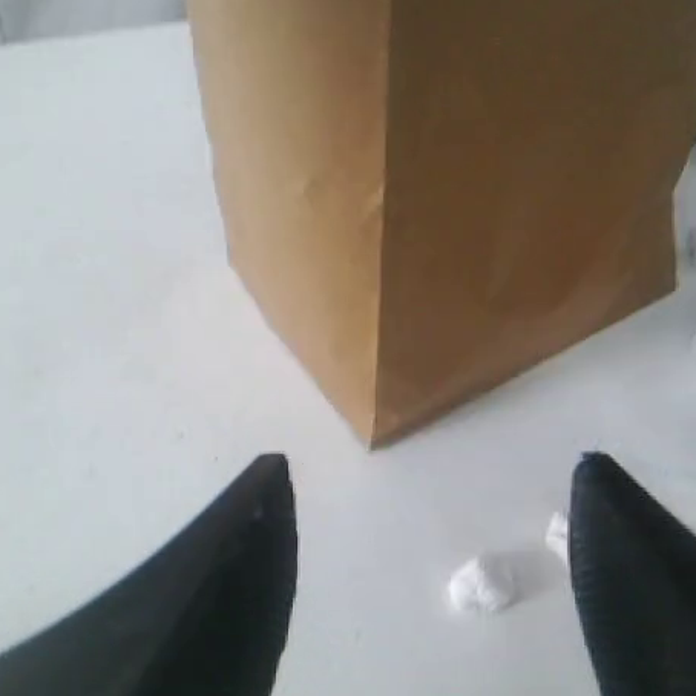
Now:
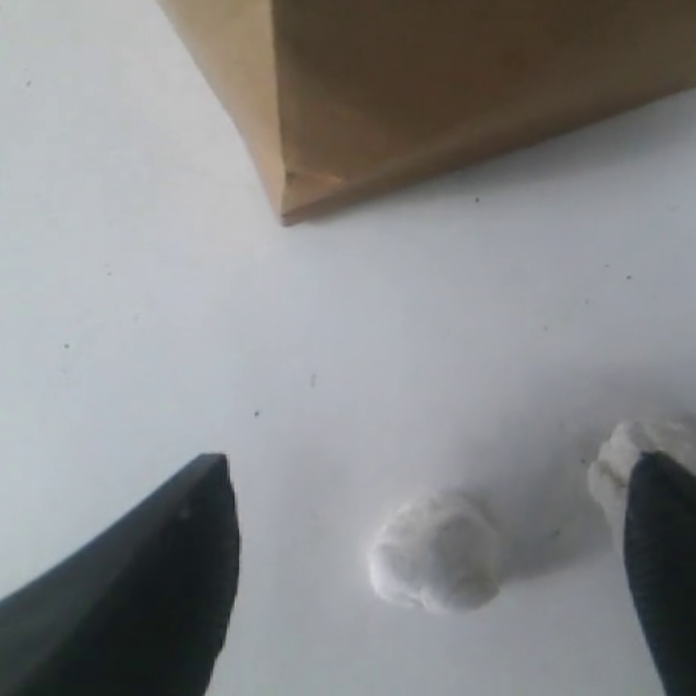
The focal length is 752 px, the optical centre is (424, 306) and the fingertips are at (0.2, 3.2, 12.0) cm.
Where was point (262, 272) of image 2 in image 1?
[363, 476]
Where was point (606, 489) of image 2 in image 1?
[556, 542]
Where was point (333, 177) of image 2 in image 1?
[394, 416]
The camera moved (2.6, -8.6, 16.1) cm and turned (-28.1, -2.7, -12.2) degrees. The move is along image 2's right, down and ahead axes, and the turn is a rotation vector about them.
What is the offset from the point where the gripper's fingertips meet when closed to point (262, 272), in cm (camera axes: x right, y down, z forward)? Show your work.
Same point in image 1: (363, 476)
Lens distortion: small
Corrected for the turn = (363, 476) rotated by (28.1, 2.7, 12.2) degrees = (404, 89)
Parallax in y = 89 - 272 = -183 px
Pixels from centre = 89 - 306 = -217 px
Depth = (focal length × move down - pixels from centre × move ahead) / parallax = (752 × (-8.6) - (-217) × 16.1) / (-183) = (-6467.2 - (-3493.7)) / (-183) = -2973.5 / (-183) = 16.2 cm
Right of the camera = (x - centre x) × depth / focal length = (262 - 424) × 16.2 / 752 = -3.5 cm
Down from the camera = (y - centre y) × depth / focal length = (272 - 306) × 16.2 / 752 = -0.7 cm
From the fingertips = (right, down, depth) - fingertips = (-3.5, -0.7, 16.2) - (0.2, 3.2, 12.0) = (-3.7, -3.9, 4.2) cm
If I closed now, would that point be between the fingertips? no
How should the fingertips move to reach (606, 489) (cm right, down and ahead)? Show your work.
Same point in image 1: (556, 542)
Lens distortion: small
Corrected for the turn = (556, 542) rotated by (28.1, 2.7, 12.2) degrees = (575, 193)
Parallax in y = 193 - 489 = -296 px
Pixels from centre = 193 - 306 = -113 px
Depth = (focal length × move down - pixels from centre × move ahead) / parallax = (752 × (-8.6) - (-113) × 16.1) / (-296) = (-6467.2 - (-1819.3)) / (-296) = -4647.9 / (-296) = 15.7 cm
Right of the camera = (x - centre x) × depth / focal length = (606 - 424) × 15.7 / 752 = 3.8 cm
Down from the camera = (y - centre y) × depth / focal length = (489 - 306) × 15.7 / 752 = 3.8 cm
From the fingertips = (right, down, depth) - fingertips = (3.8, 3.8, 15.7) - (0.2, 3.2, 12.0) = (3.6, 0.6, 3.7) cm
If I closed now, would that point be between the fingertips? no
